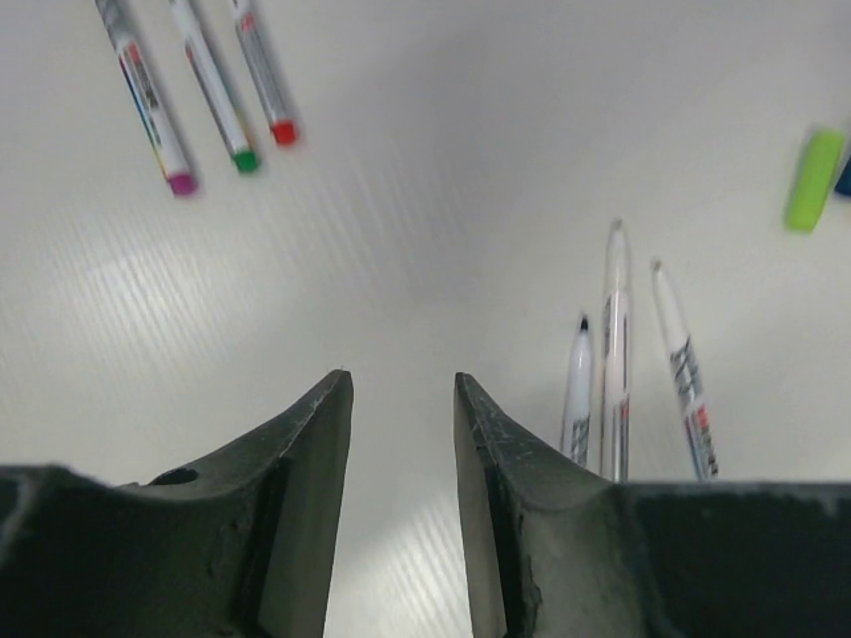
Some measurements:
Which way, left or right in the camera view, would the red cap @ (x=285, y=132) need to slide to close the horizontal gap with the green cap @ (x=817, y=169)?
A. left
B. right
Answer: B
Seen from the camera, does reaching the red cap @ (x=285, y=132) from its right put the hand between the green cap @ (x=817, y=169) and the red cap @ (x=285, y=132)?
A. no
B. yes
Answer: B
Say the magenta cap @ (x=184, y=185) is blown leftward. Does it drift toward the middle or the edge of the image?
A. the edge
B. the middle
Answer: A
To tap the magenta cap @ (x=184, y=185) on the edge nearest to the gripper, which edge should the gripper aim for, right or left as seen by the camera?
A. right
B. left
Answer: A
